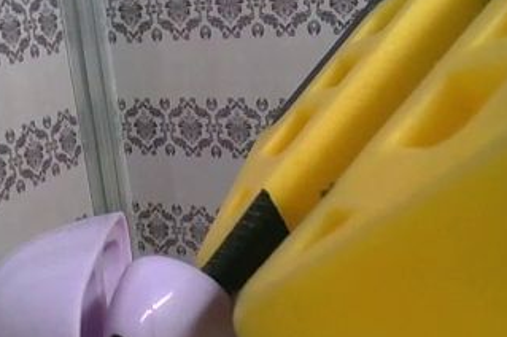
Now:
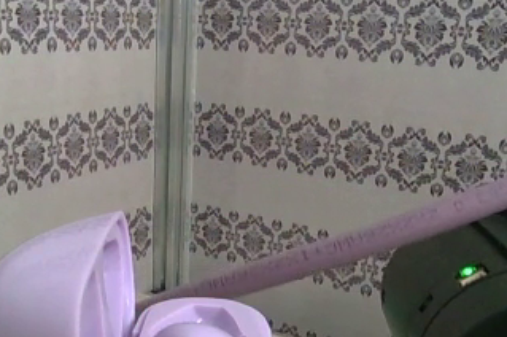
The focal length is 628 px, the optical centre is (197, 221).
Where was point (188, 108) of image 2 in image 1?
[112, 106]
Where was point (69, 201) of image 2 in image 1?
[1, 228]
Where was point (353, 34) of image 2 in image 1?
[266, 9]
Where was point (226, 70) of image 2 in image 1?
[144, 62]
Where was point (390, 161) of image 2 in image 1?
hidden
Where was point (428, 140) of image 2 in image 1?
hidden
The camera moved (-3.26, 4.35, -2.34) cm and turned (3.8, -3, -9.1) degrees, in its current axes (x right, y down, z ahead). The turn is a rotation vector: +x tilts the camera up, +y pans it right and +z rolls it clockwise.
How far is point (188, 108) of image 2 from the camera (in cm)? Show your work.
Same point in image 1: (112, 106)
Lens distortion: small
With the camera's turn undone = (112, 106) rotated by (-3.8, 3, 9.1) degrees = (162, 140)
Parallax in y = 140 − 108 = 32 px
Pixels from centre = 140 − 221 = -81 px
Depth = (focal length × move down − pixels from centre × move ahead) ÷ parallax = (628 × 4.35 − (-81) × (-2.34)) ÷ 32 = (2731.8 − 189.54) ÷ 32 = 2542.26 ÷ 32 = 79.4 cm
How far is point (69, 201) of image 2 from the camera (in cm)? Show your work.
Same point in image 1: (1, 228)
Lens distortion: small
With the camera's turn undone = (1, 228) rotated by (-3.8, 3, 9.1) degrees = (34, 241)
Parallax in y = 241 − 201 = 40 px
Pixels from centre = 241 − 221 = 20 px
Depth = (focal length × move down − pixels from centre × move ahead) ÷ parallax = (628 × 4.35 − 20 × (-2.34)) ÷ 40 = (2731.8 − (-46.8)) ÷ 40 = 2778.6 ÷ 40 = 69.5 cm
